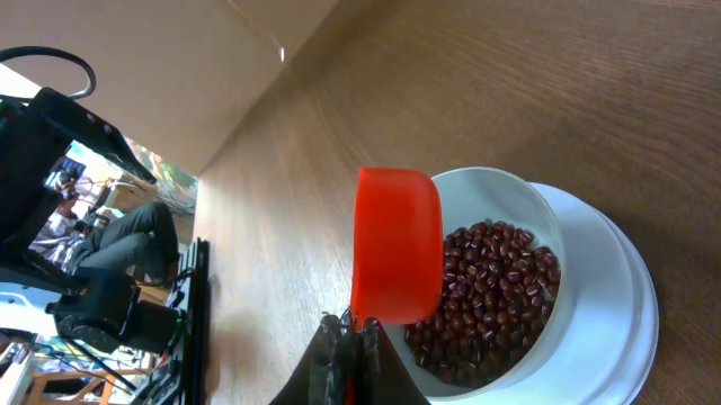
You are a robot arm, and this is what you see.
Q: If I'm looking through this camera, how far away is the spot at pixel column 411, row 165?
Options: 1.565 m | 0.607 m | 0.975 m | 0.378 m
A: 0.378 m
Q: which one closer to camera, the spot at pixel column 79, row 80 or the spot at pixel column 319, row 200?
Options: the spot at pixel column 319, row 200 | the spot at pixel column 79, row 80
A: the spot at pixel column 319, row 200
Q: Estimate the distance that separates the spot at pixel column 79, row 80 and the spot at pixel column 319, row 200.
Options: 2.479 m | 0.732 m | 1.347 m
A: 0.732 m
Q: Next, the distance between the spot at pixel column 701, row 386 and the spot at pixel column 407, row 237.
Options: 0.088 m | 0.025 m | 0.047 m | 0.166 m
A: 0.166 m
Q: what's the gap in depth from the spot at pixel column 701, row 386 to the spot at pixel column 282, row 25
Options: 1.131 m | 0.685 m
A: 0.685 m
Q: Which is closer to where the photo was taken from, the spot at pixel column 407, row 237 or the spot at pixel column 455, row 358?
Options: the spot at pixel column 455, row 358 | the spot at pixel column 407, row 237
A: the spot at pixel column 407, row 237
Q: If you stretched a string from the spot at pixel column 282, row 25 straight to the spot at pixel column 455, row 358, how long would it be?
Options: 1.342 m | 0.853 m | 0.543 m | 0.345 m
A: 0.853 m
